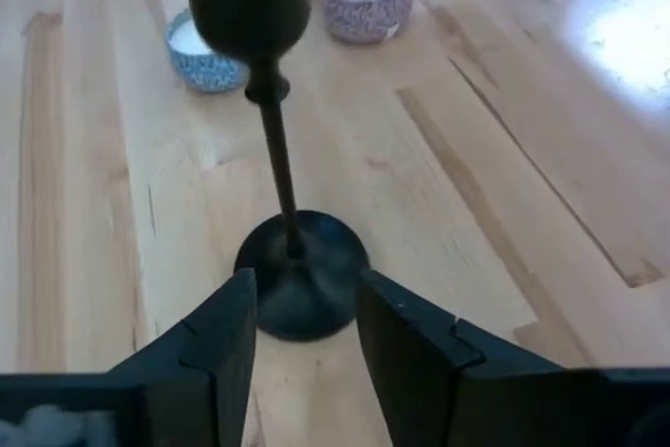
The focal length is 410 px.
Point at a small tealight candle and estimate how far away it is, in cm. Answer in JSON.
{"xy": [187, 44], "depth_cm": 25.9}
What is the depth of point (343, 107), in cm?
25.6
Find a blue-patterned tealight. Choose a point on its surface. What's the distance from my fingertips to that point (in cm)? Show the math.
Where the fingertips would meet: pixel (315, 291), depth: about 10.9 cm
Blue-patterned tealight: pixel (207, 70), depth: about 25.5 cm
Ahead = object depth - fingertip depth = 25.5 - 10.9 = 14.6 cm
Right of the fingertips: about -5.3 cm
Down from the fingertips: about -11.5 cm
Total distance = sqrt(ahead^2 + right^2 + down^2) = sqrt(14.6^2 + (-5.3)^2 + (-11.5)^2) = 19.3 cm
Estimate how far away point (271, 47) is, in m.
0.08
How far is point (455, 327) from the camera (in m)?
0.07
